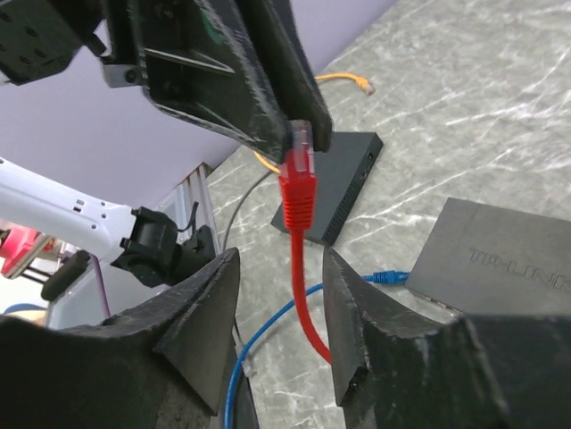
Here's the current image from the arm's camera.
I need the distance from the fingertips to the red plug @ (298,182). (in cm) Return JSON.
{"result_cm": 3.6}
